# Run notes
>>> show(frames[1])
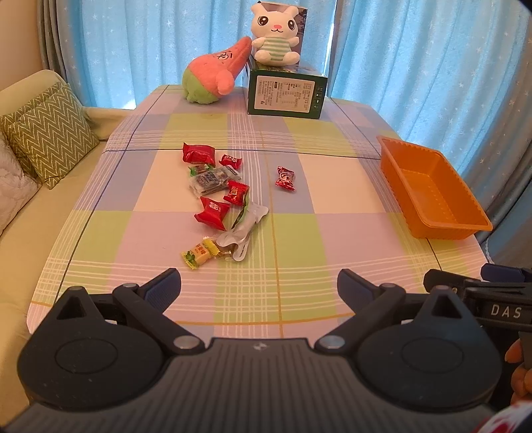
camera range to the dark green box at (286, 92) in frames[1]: 59.2 cm
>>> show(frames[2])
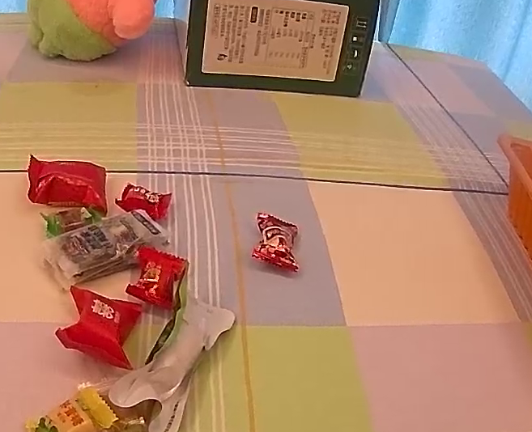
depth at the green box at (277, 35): 64.3 cm
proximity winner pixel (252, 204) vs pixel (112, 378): pixel (112, 378)
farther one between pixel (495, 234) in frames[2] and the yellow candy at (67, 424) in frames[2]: pixel (495, 234) in frames[2]
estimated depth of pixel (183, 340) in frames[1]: 6.0 cm
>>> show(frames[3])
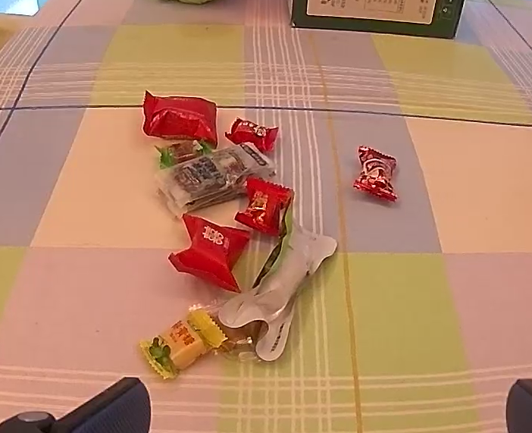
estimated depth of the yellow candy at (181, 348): 31.3 cm
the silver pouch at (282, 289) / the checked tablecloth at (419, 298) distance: 9.5 cm
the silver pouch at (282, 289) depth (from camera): 33.9 cm
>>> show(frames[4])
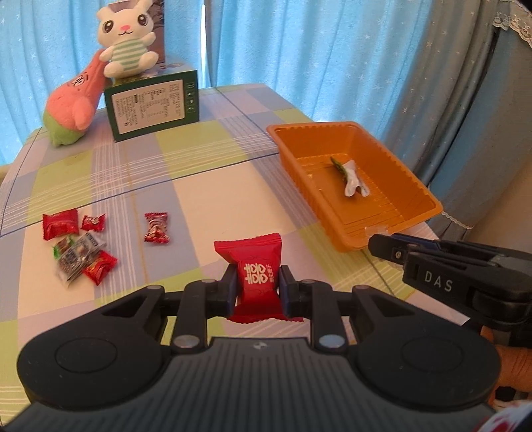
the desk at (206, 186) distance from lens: 40.0 cm
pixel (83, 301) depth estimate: 24.2 cm
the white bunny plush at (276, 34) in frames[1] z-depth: 50.8 cm
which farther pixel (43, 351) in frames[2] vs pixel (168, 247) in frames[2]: pixel (168, 247) in frames[2]
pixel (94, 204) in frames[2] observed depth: 45.2 cm
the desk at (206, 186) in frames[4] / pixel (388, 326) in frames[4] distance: 36.8 cm
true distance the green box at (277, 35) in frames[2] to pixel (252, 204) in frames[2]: 23.9 cm
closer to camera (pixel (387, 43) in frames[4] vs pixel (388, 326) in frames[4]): pixel (388, 326) in frames[4]
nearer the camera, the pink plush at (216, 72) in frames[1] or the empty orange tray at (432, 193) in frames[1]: the empty orange tray
